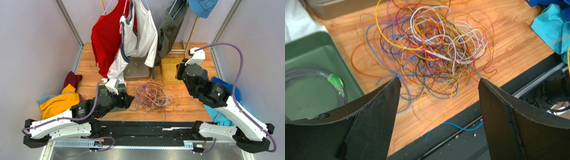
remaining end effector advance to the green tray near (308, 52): 0.142 m
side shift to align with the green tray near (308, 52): left 0.245 m
